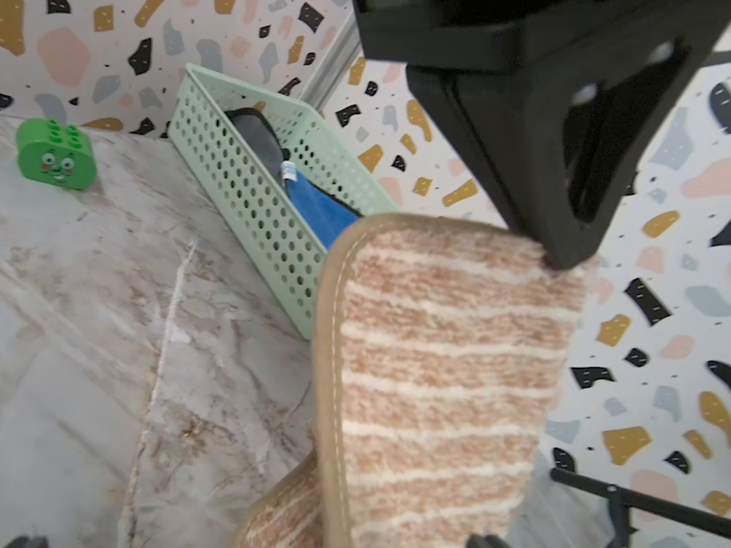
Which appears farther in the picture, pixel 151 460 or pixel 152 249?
pixel 152 249

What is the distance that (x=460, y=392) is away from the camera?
16.2 cm

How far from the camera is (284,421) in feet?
1.166

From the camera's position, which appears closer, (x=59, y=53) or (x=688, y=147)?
(x=59, y=53)

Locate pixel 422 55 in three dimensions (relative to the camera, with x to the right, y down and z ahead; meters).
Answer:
(0.014, -0.055, 0.133)

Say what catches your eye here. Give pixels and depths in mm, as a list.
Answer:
- green block (55, 157): 328 mm

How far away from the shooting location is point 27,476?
19.8 cm

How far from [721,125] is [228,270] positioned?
54.4 centimetres

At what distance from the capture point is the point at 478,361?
0.540 ft

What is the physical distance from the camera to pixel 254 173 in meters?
0.460

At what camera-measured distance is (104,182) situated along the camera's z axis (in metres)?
0.391

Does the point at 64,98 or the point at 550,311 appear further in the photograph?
the point at 64,98

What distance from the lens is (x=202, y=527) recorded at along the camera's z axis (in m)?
0.251

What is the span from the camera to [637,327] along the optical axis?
24.68 inches

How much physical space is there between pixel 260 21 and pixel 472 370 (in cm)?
58.5

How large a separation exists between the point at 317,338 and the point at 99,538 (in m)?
0.182

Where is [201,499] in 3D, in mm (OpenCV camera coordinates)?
(-103, 133, 262)

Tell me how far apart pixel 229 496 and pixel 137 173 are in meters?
0.323
